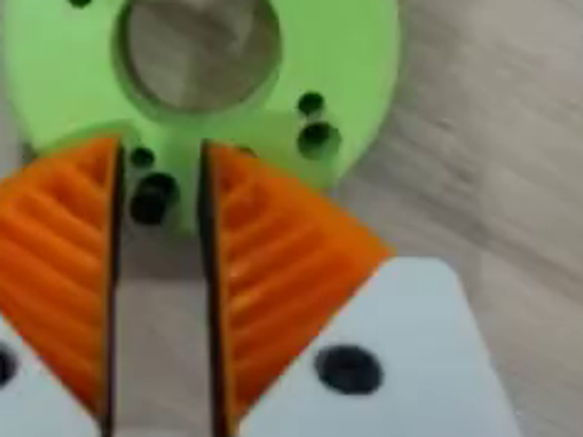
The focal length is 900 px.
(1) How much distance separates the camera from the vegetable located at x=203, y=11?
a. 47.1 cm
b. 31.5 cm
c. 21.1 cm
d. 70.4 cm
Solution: c
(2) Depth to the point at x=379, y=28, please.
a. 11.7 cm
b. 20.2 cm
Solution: b
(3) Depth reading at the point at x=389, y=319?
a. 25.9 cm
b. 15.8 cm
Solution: b
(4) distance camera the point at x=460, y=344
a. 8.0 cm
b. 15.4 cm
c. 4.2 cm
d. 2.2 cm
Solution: b
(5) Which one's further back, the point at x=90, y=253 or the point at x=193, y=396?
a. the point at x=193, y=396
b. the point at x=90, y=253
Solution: a
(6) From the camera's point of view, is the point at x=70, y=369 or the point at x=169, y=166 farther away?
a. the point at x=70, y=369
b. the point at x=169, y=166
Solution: b
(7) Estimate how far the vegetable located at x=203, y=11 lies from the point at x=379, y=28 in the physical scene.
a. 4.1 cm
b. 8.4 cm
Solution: a
